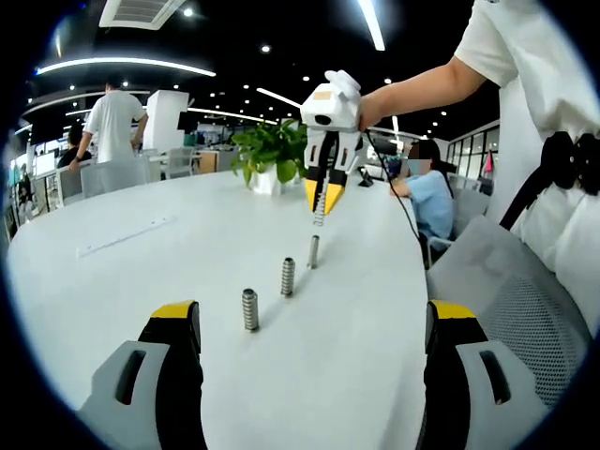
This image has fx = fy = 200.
- What depth does the camera see the upright bare pin seen at (314, 251) at?
- 317 millimetres
- Depth reading at the spring seen at (319, 214)?
- 296 millimetres
- distance camera pixel (307, 347)
- 181 millimetres
- Pixel (216, 94) and pixel (253, 135): which is further from the camera?
- pixel (216, 94)
- Depth to pixel (188, 274), please.
- 260 millimetres
- Where along the depth axis is pixel (176, 135), counting from the camera?
- 4355 millimetres
- camera distance: pixel (279, 95) less than pixel (262, 366)? Reply YES or NO.
- NO
- What is the direct line distance between pixel (262, 366) and the upright bare pin seen at (314, 251)?
- 198 millimetres
